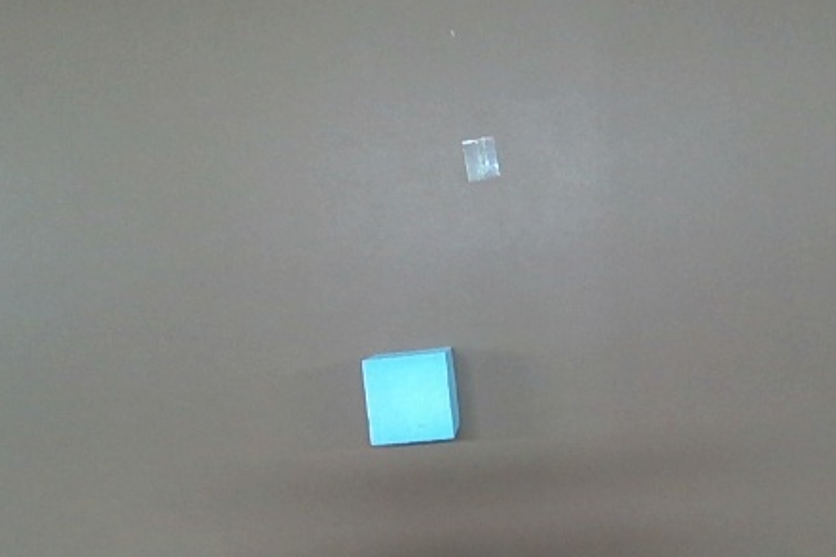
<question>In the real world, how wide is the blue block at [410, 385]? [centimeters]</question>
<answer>About 6.4 cm.</answer>
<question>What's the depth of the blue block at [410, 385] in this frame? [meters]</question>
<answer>Roughly 0.525 m from the viewpoint.</answer>
